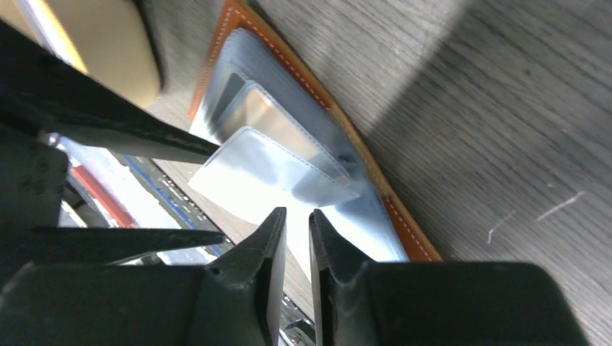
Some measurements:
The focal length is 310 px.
estimated depth of the spot at pixel (34, 91) - 9.5 centimetres
the spot at pixel (240, 175) minus the spot at pixel (478, 107) depth - 5.8 centimetres
camera range to the spot at pixel (398, 67) - 9.8 centimetres
the spot at pixel (36, 208) z distance from camera - 12.7 centimetres
